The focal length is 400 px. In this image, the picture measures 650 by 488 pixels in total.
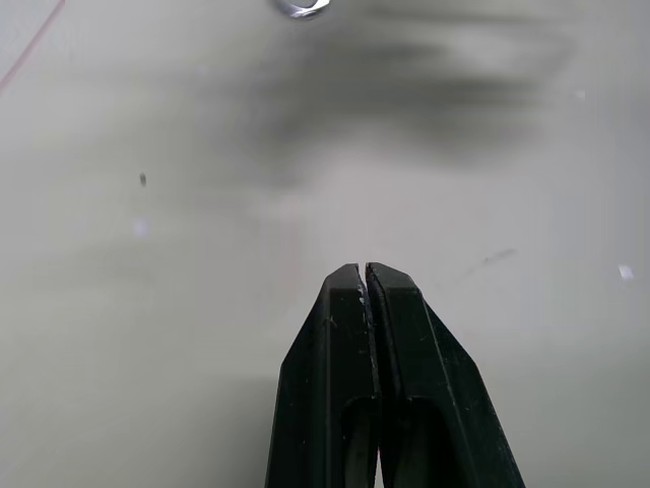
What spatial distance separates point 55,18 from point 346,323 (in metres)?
0.260

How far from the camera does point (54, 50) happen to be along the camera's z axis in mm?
211

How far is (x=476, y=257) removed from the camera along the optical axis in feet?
0.479

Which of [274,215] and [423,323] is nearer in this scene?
[423,323]

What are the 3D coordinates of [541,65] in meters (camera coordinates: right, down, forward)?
(0.106, -0.089, 0.195)

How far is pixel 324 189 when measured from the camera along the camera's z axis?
16.2 cm

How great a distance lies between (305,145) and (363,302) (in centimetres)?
11.3

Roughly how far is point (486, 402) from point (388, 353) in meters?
0.016

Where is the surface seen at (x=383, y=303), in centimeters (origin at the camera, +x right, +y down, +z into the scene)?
(1.1, 1.1, 7.4)

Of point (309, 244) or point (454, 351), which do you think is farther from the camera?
point (309, 244)

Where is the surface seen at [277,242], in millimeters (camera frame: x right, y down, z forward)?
(-18, -1, 151)

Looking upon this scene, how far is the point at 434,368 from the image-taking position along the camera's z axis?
0.062m

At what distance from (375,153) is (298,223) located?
46mm

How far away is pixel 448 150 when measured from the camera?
6.69 inches

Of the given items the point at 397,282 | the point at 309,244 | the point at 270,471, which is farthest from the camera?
the point at 309,244

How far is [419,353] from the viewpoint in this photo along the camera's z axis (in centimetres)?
6.4

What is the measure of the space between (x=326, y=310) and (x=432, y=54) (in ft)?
0.566

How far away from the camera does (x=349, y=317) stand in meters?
0.070

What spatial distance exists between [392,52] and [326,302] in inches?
6.54

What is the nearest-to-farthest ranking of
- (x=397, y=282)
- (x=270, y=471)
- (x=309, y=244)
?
(x=270, y=471) < (x=397, y=282) < (x=309, y=244)

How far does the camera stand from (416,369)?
6.2 centimetres

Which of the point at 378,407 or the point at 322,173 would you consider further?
the point at 322,173

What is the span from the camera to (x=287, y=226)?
155 mm
